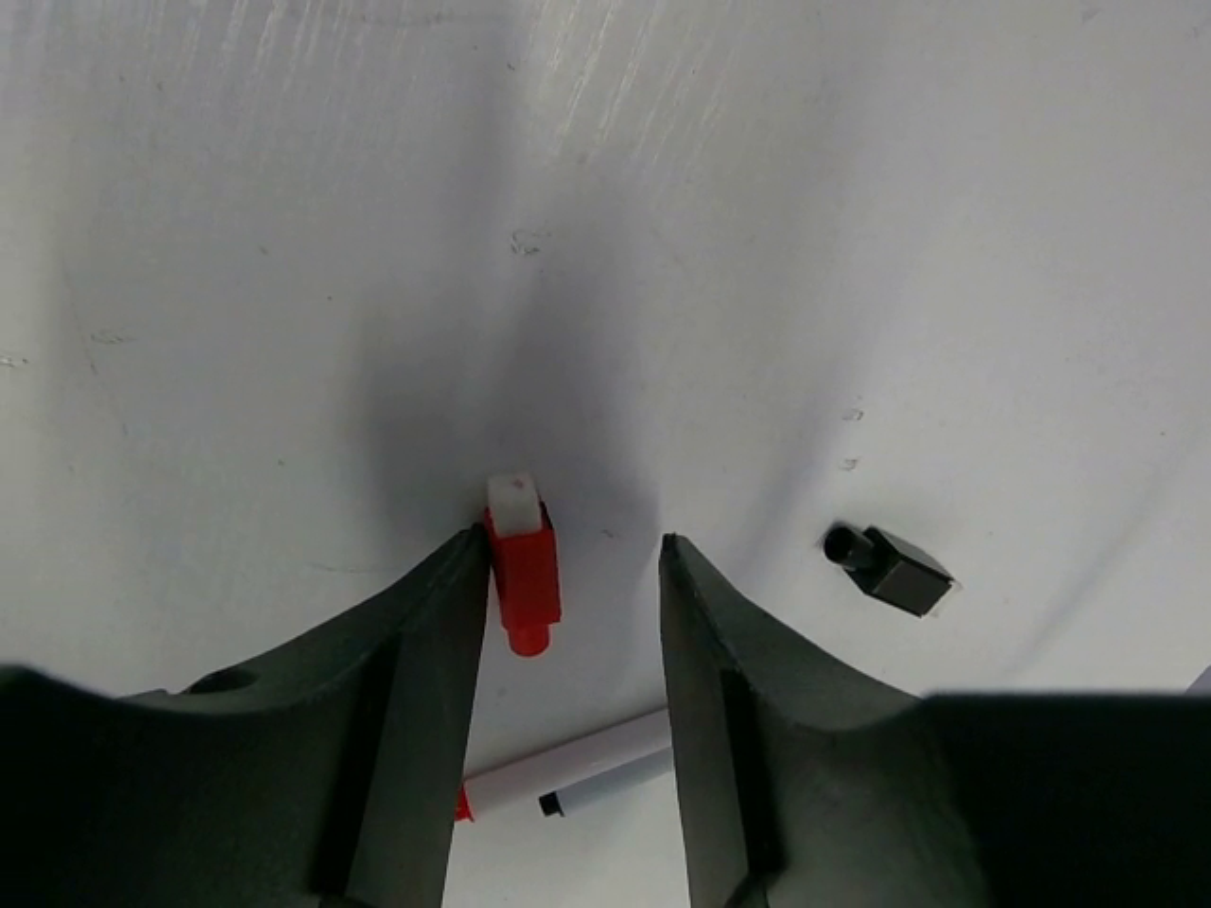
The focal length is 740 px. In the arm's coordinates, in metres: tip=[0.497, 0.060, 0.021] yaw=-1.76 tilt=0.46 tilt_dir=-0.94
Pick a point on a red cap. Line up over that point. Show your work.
Red cap: at (523, 558)
Where the gripper would land: (564, 527)
Error right in the picture ≈ -0.012 m
Error up in the picture ≈ 0.002 m
Picture right, in the arm's axes = (cos(yaw), sin(yaw)) = (cos(-1.76), sin(-1.76)) = (-0.188, -0.982)
Picture up, in the arm's axes = (-sin(yaw), cos(yaw)) = (0.982, -0.188)
Move = error right × picture right + error up × picture up = -0.012 × (-0.188, -0.982) + 0.002 × (0.982, -0.188) = (0.004, 0.011) m
New position = tip + move = (0.497, 0.060) + (0.004, 0.011) = (0.501, 0.071) m
Distance to move = √(0.004² + 0.011²) = 0.012 m
Lined up to begin with (within 0.02 m)? 0.012 < 0.02, so yes
